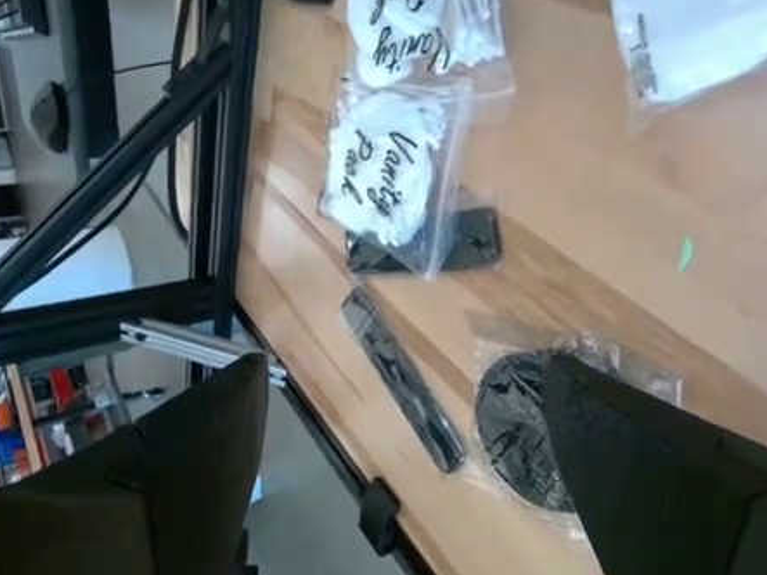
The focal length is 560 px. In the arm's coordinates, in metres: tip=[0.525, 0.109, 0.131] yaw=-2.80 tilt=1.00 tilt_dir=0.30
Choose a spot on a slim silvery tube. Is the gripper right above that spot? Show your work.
Slim silvery tube: pixel (404, 383)
Where the gripper would land: (740, 267)
Error right in the image ≈ -0.161 m
Error up in the image ≈ -0.114 m
Image right, in the arm's axes = (cos(yaw), sin(yaw)) = (cos(-2.80), sin(-2.80)) = (-0.942, -0.335)
Image up, in the arm's axes = (-sin(yaw), cos(yaw)) = (0.335, -0.942)
Move = error right * image right + error up * image up = -0.161 * (-0.942, -0.335) + (-0.114) * (0.335, -0.942) = (0.113, 0.161) m
New position = tip + move = (0.525, 0.109) + (0.113, 0.161) = (0.638, 0.270) m
Length of the move = sqrt(0.113^2 + 0.161^2) = 0.197 m
Lined up (within 0.02 m)? 0.197 >= 0.02, so no
